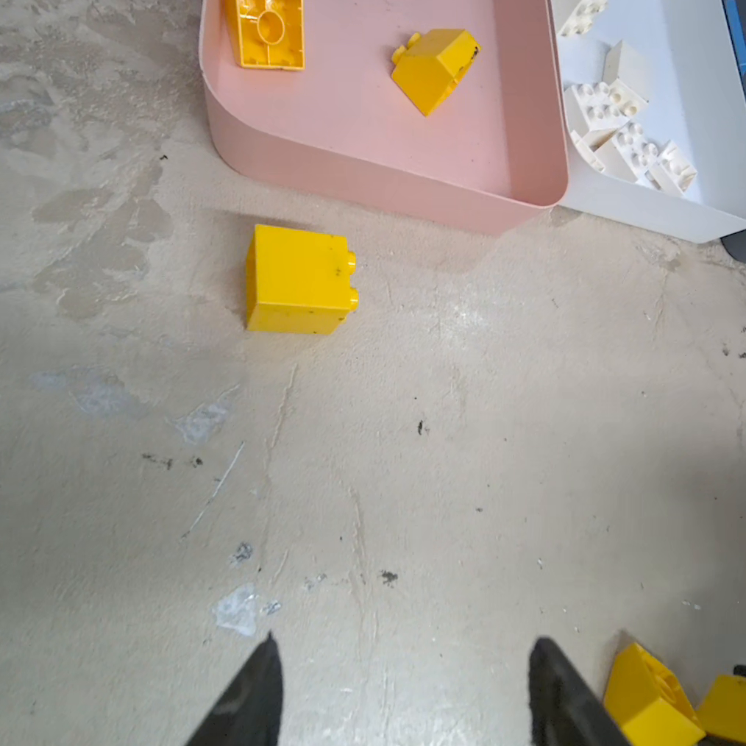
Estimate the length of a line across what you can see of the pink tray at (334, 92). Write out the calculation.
Physical size ≈ 19.0 cm
Edge pixels: (206, 92), (559, 92)
Size in the image = 559 - 206 = 353 px
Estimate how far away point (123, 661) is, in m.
0.172
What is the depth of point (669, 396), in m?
0.320
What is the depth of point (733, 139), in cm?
37.2
